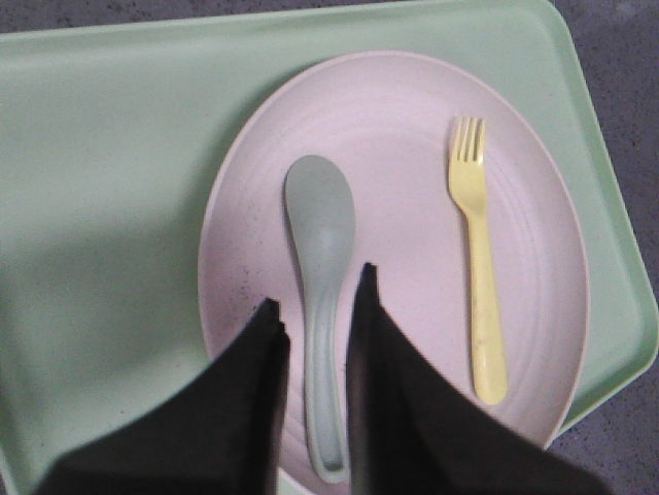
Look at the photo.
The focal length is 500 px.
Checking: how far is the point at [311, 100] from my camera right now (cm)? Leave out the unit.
24.0

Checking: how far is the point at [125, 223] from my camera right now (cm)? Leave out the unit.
21.4

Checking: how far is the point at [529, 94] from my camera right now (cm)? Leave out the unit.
34.2

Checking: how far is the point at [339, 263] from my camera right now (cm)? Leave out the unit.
24.4

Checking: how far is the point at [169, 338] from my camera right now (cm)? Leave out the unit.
21.5

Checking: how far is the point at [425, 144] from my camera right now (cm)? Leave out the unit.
29.0

